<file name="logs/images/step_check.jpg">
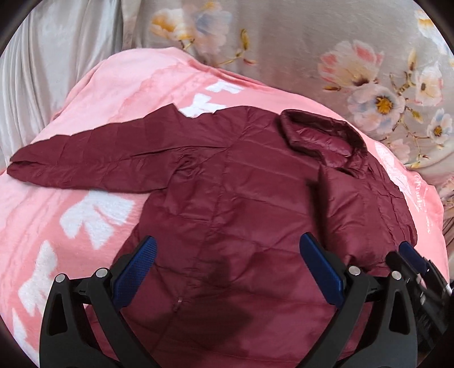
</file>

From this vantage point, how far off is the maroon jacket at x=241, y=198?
216 mm.

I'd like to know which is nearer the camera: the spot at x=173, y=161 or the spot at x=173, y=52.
The spot at x=173, y=161.

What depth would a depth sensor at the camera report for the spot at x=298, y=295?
140 mm.

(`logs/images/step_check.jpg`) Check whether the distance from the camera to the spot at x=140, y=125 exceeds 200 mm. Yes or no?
Yes.

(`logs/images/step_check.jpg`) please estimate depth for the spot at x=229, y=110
346 mm.

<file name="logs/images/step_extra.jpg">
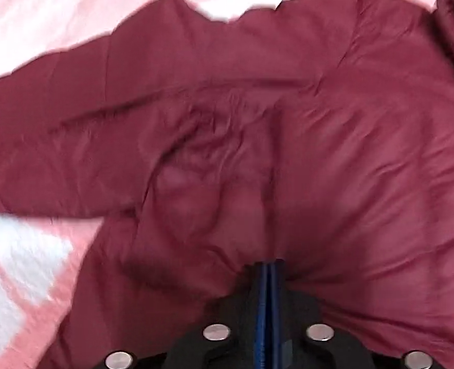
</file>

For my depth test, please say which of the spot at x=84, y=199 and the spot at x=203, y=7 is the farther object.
The spot at x=203, y=7.

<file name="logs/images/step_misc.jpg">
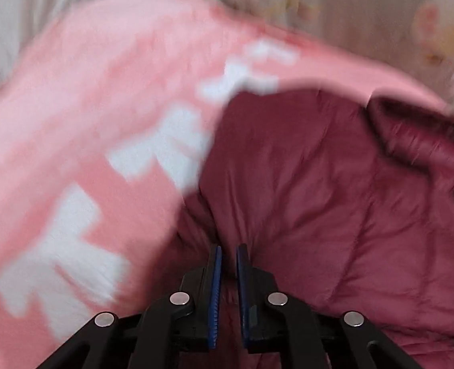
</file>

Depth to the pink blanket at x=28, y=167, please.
195 mm.

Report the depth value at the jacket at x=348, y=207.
174 mm.

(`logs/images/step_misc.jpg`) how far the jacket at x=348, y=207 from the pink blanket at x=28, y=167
303 mm.

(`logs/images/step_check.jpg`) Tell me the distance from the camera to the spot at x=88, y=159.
211 mm.

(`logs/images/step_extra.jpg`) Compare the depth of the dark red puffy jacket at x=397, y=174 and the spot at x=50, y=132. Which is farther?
The spot at x=50, y=132.

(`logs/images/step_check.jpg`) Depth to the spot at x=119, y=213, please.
185 mm.

